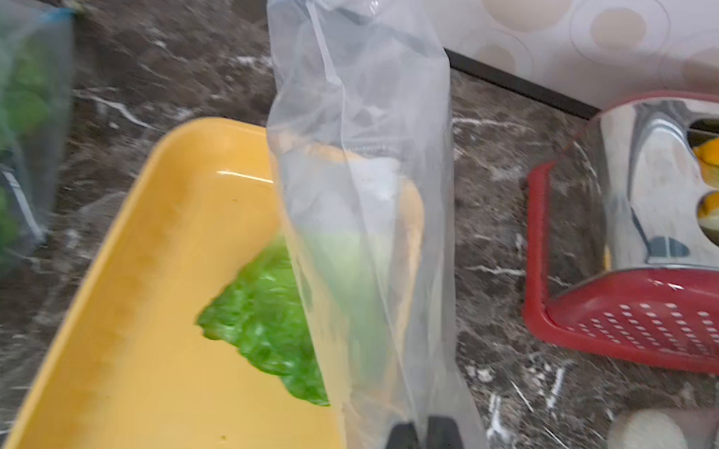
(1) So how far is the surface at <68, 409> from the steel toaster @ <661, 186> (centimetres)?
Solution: roughly 47.8 cm
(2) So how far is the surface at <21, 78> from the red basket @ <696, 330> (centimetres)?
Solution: roughly 59.3 cm
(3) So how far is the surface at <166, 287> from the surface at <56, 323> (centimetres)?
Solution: roughly 9.3 cm
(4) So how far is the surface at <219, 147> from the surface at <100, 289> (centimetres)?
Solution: roughly 15.0 cm
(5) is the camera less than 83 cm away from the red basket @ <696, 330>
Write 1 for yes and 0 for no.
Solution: 1
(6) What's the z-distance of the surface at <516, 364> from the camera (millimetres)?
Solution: roughly 452 mm
